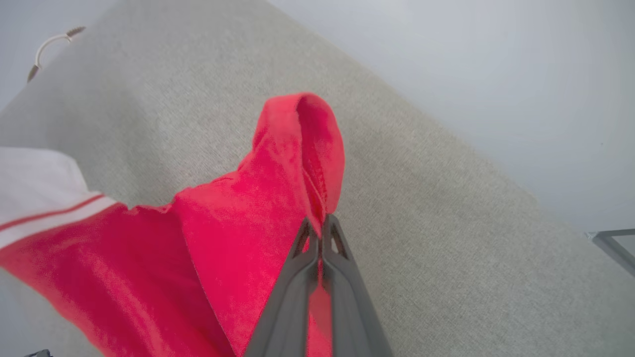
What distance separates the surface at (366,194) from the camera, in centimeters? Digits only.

24.1

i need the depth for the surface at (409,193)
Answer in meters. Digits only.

0.238

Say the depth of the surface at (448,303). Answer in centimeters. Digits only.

20.5

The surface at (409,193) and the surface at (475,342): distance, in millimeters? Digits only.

136

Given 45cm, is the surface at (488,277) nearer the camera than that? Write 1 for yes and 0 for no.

1

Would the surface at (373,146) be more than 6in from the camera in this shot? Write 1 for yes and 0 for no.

1

